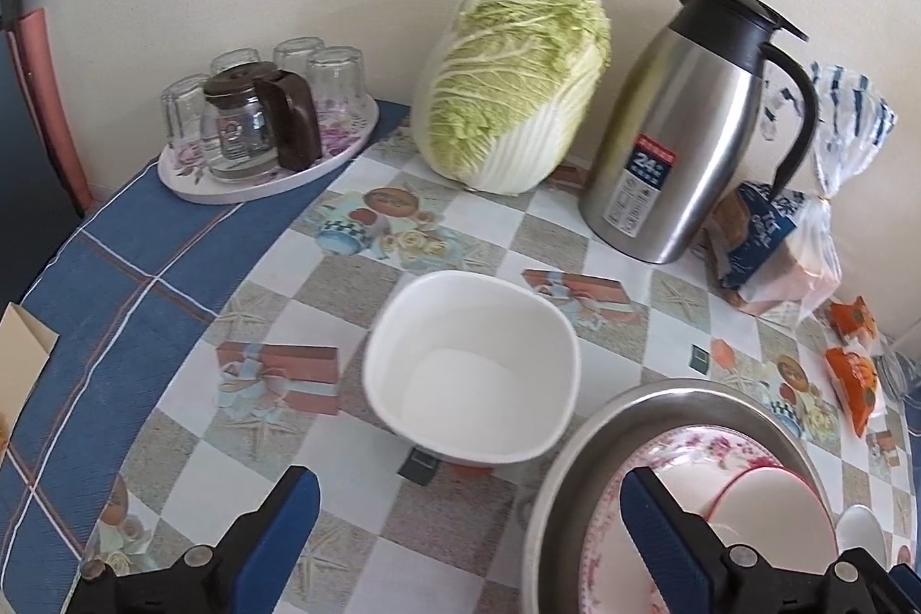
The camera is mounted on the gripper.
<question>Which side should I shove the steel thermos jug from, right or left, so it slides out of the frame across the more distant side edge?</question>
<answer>right</answer>
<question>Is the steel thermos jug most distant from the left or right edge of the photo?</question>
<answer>left</answer>
